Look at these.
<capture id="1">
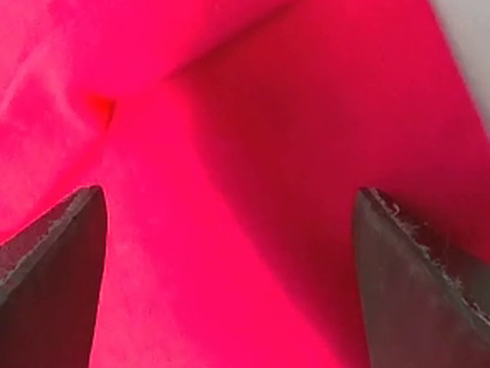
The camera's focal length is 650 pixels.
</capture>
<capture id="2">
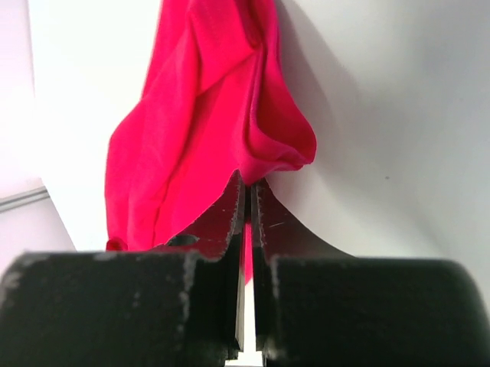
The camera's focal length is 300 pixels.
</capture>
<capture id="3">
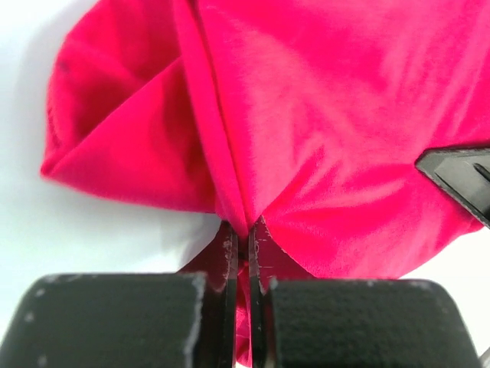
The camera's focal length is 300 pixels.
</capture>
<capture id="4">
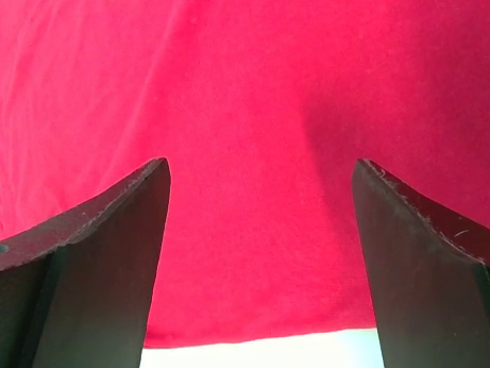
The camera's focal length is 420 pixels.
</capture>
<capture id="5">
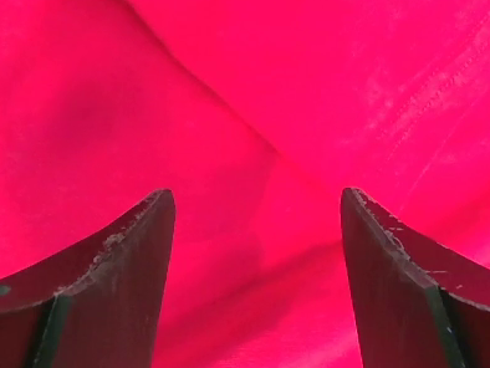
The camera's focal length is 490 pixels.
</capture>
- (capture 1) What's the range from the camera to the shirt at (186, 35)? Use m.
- Looks like 0.151 m.
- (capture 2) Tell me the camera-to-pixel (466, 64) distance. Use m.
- 0.126 m, roughly.
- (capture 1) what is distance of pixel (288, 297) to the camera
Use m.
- It's 0.154 m away.
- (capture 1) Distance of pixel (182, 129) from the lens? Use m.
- Pixel (182, 129) sits about 0.155 m away.
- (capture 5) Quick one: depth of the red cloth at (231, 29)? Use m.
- Roughly 0.169 m from the viewpoint.
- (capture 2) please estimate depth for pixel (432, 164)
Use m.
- 0.144 m.
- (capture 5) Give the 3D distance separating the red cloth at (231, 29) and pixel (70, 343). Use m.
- ~0.126 m
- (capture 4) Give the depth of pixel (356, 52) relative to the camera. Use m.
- I'd say 0.189 m.
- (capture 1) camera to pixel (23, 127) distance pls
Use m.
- The camera is 0.190 m from pixel (23, 127).
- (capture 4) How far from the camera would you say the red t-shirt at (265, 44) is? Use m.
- Around 0.220 m.
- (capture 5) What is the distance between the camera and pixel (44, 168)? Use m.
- Looks like 0.165 m.
